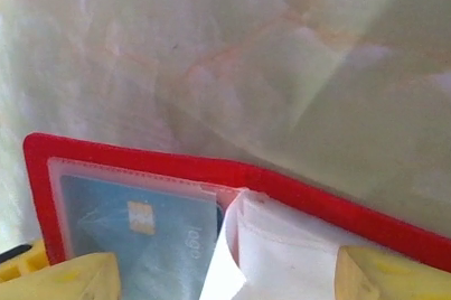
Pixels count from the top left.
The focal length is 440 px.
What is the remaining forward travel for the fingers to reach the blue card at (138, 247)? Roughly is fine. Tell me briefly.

About 3 centimeters.

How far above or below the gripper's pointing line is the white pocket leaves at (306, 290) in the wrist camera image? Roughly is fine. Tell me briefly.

Just 1 centimeter down.

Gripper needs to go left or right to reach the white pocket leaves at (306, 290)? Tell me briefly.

The white pocket leaves at (306, 290)? right.

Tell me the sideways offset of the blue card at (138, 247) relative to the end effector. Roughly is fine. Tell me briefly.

Just about 3 centimeters to the left.

